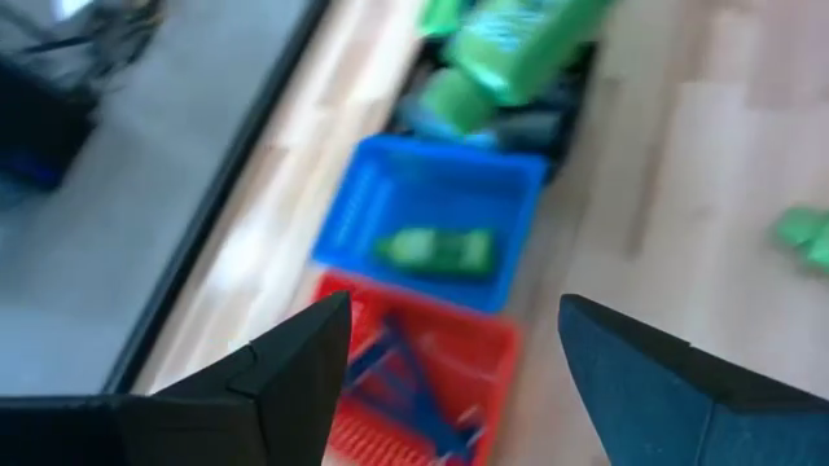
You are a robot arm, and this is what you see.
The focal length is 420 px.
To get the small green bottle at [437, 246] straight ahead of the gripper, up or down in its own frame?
down
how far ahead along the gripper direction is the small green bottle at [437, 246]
20.3 centimeters
